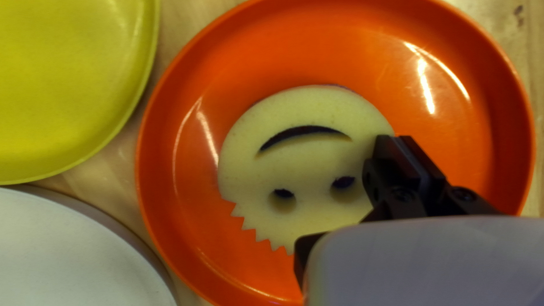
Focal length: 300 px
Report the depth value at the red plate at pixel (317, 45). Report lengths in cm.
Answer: 18.1 cm from the camera.
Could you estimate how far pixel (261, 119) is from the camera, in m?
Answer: The depth is 0.155 m.
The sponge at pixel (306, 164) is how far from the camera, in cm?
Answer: 16.4 cm, roughly.
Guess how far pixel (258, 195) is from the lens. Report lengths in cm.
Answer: Depth: 17.4 cm.
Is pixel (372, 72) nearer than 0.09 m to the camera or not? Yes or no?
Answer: No.
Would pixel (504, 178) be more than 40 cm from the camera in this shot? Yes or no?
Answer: No.
